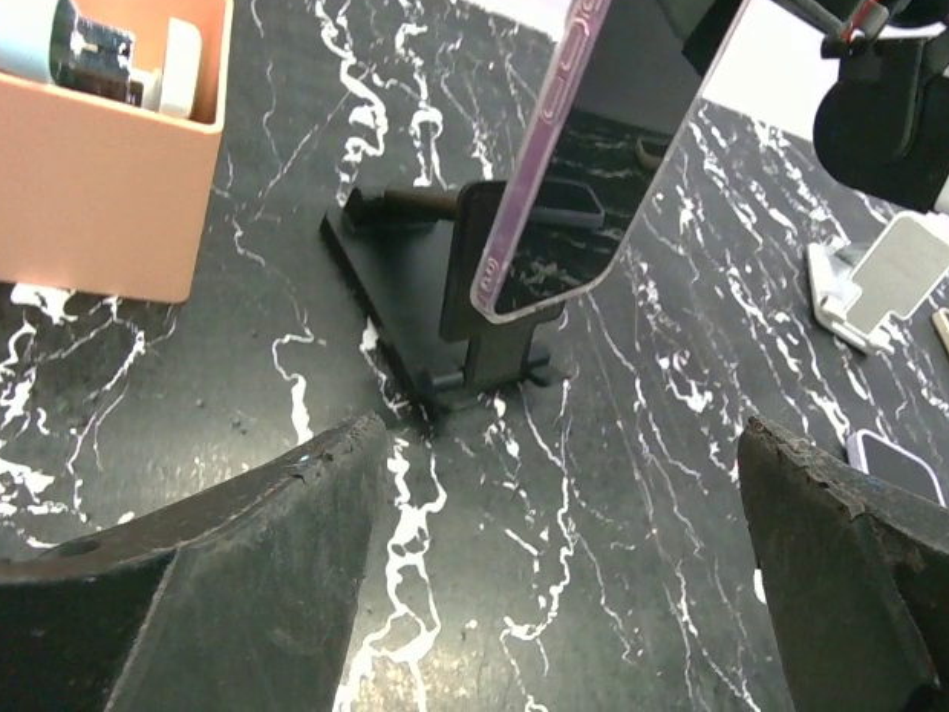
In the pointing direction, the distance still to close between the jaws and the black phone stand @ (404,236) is 0.180 m.
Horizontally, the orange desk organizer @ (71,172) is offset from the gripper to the left.
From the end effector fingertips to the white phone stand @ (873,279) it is 0.442 m.
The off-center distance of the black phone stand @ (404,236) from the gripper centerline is 0.083 m to the left.
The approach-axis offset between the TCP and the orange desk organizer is 0.092 m.
